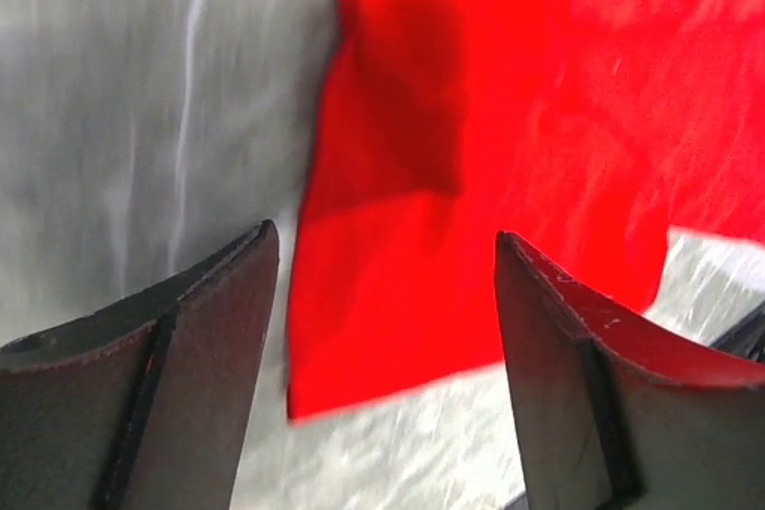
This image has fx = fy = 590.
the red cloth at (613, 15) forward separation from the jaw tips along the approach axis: 7.7 cm
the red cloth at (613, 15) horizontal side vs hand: Right
